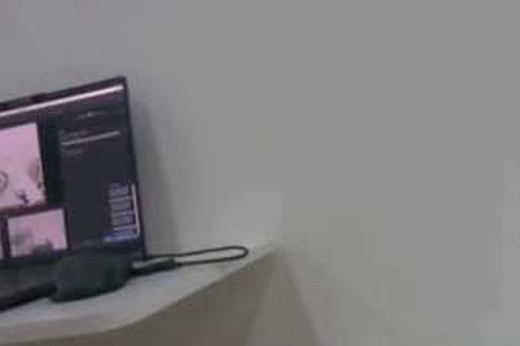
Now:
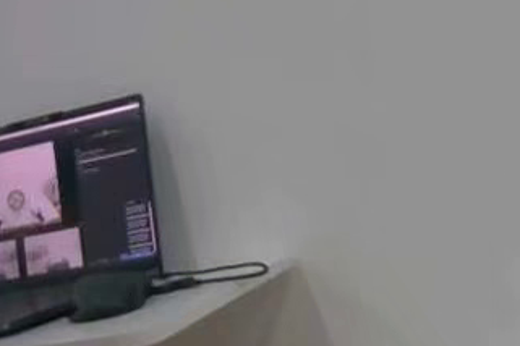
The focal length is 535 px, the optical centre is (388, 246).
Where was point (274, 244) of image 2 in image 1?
[256, 229]
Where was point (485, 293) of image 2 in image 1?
[465, 279]
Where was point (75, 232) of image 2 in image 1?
[59, 213]
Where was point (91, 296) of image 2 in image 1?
[71, 277]
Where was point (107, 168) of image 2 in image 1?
[91, 151]
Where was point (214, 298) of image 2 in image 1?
[195, 280]
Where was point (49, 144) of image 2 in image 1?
[32, 125]
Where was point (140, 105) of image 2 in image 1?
[124, 88]
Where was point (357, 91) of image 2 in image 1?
[341, 77]
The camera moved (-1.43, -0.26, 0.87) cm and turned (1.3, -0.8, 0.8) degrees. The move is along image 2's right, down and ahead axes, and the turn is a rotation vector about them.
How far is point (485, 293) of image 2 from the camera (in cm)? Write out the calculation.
Same point in image 1: (465, 279)
Lens distortion: small
Without the rotation = (465, 279) rotated by (-1.3, 0.8, -0.8) degrees = (473, 290)
Disparity in x = 473 - 485 = -12 px
Pixels from centre = 473 - 388 = 85 px
Depth = (focal length * move right - pixels from centre * move ahead) / disparity = (535 * (-1.43) - 85 * 0.87) / (-12) = (-765.05 - 73.95) / (-12) = -839 / (-12) = 69.9 cm
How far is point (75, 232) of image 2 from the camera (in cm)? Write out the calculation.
Same point in image 1: (59, 213)
Lens distortion: small
Without the rotation = (59, 213) rotated by (-1.3, 0.8, -0.8) degrees = (69, 230)
Disparity in x = 69 - 75 = -6 px, too small to triangulate
Estimated depth ~ 76.8 cm
